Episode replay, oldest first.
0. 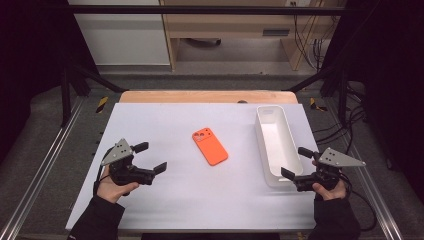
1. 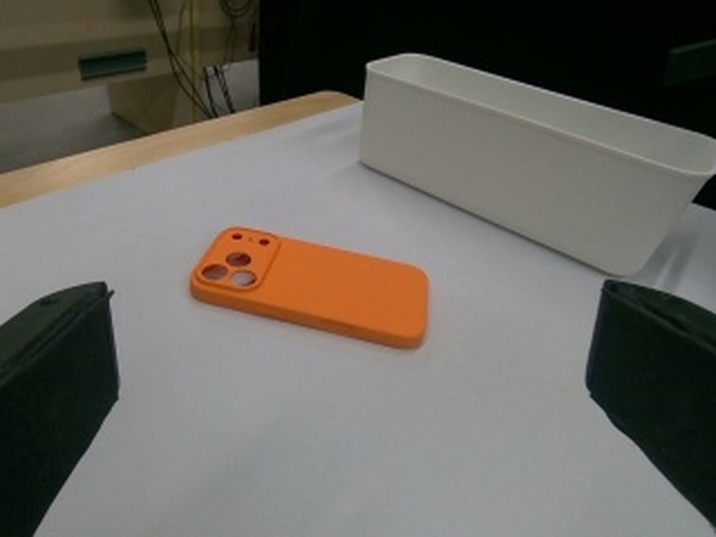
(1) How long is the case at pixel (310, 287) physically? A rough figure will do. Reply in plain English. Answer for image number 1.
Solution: Somewhere around 6 in.
